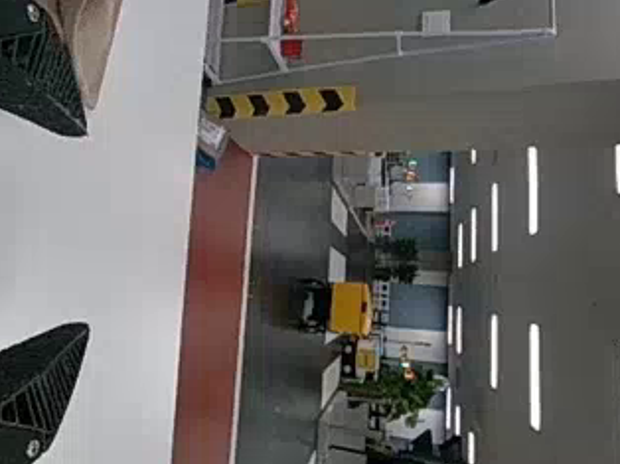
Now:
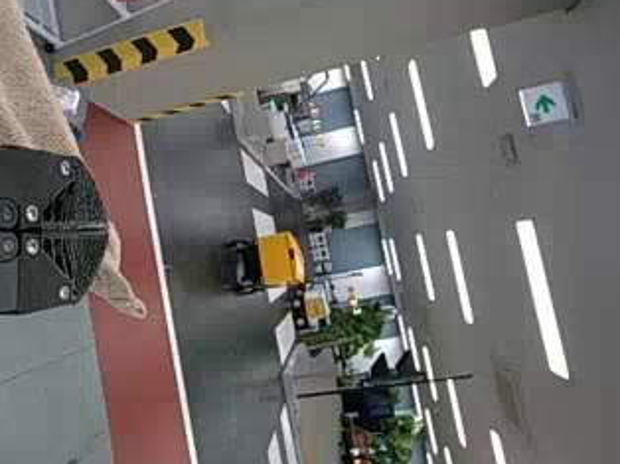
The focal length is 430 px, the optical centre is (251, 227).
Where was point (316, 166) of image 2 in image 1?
[398, 215]
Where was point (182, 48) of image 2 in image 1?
[329, 108]
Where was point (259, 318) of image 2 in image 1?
[312, 357]
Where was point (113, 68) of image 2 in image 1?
[259, 112]
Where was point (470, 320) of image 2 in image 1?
[537, 426]
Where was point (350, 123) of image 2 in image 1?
[443, 180]
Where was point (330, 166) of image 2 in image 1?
[413, 219]
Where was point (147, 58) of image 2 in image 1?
[293, 109]
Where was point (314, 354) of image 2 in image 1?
[352, 406]
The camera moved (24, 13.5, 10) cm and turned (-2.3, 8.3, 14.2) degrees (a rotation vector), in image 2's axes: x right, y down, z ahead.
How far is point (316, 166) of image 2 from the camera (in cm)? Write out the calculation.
Match in image 1: (398, 215)
Lens distortion: small
Without the rotation = (398, 215) rotated by (2.3, -8.3, -14.2) degrees = (323, 172)
Disparity in x = 323 - 316 = 7 px, too small to triangulate
Depth ≈ 1305.0 cm
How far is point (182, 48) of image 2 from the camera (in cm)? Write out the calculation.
Match in image 1: (329, 108)
Lens distortion: small
Without the rotation = (329, 108) rotated by (2.3, -8.3, -14.2) degrees = (233, 83)
Disparity in x = 233 - 182 = 51 px
Pixels from centre = 233 - 251 = -18 px
Depth = (focal length · move right - pixels from centre · move ahead) / disparity = (430 · 24 - (-18) · 10) / 51 = (10320 - (-180)) / 51 = 10500 / 51 = 205.9 cm
